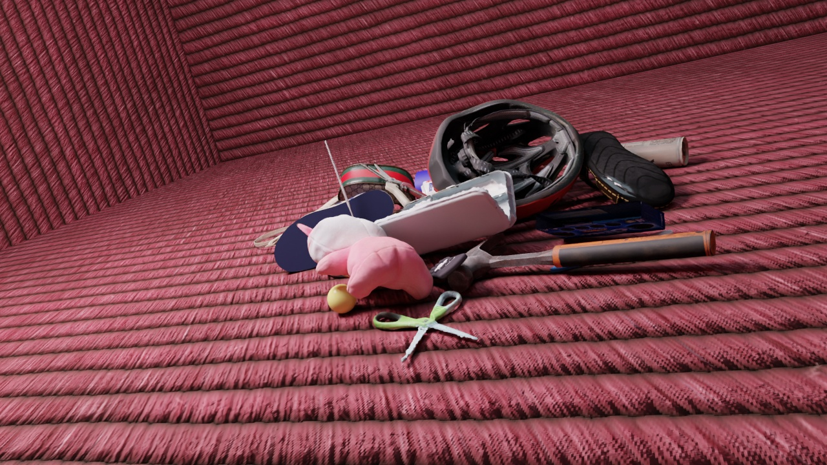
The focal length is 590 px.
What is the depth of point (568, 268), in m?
0.766
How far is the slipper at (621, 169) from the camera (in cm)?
100.6
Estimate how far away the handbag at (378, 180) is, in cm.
119.7
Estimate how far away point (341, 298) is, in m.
0.793
